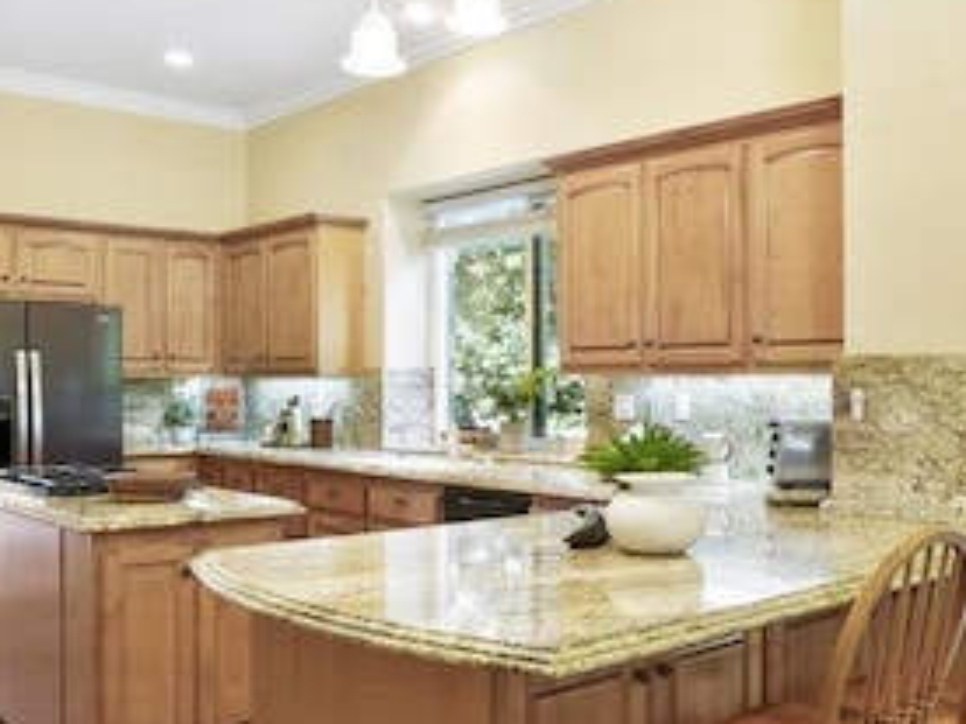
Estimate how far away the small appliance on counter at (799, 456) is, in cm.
361.1
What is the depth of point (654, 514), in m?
2.307
